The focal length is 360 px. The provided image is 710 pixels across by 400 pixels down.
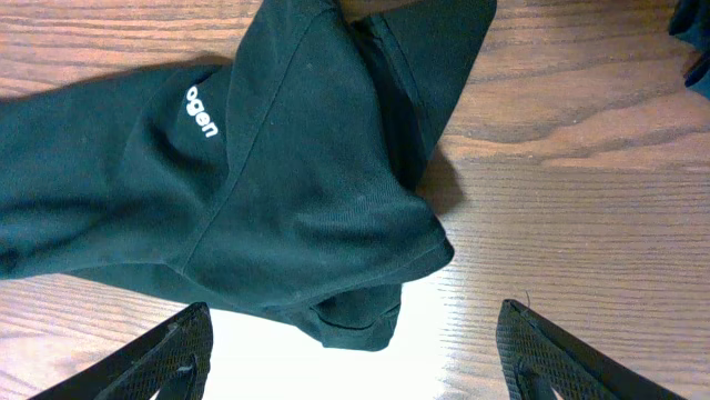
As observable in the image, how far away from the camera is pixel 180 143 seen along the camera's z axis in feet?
0.839

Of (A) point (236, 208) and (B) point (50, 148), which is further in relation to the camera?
(B) point (50, 148)

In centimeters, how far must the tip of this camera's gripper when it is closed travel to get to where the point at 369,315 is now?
16.9

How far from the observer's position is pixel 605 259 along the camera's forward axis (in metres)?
0.229

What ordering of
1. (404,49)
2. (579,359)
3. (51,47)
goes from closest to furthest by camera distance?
(579,359)
(404,49)
(51,47)

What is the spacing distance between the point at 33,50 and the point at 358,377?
0.352 m

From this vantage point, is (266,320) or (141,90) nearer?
(141,90)

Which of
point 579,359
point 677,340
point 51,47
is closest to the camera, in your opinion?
point 579,359

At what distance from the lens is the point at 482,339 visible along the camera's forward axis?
0.261 metres

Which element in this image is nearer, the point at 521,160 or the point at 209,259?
the point at 521,160

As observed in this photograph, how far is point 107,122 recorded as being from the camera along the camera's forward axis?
0.263m

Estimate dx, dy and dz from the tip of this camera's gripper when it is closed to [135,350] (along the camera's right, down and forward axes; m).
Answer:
(-0.040, -0.006, -0.028)

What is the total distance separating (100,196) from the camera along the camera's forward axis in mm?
277

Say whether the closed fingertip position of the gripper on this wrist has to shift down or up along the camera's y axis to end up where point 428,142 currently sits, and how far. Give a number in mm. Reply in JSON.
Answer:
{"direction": "up", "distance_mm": 70}

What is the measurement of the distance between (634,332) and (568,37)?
19.6 cm

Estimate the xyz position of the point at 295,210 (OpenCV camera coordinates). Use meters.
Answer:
(-0.036, 0.008, 0.234)

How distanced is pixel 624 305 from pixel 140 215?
34.4 cm

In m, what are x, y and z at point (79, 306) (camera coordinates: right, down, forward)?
(-0.251, 0.099, 0.328)

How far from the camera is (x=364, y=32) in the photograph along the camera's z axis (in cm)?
21.5

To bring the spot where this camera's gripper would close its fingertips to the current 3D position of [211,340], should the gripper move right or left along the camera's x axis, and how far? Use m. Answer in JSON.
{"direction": "left", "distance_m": 0.037}

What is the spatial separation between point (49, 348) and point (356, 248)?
1.133 feet

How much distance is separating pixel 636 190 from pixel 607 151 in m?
0.030

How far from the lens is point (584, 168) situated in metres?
0.217

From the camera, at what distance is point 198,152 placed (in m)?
0.255

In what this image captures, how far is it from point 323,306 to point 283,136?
12.3cm

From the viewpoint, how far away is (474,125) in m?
0.222

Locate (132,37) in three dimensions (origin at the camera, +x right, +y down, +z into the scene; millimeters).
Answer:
(-152, -112, 248)
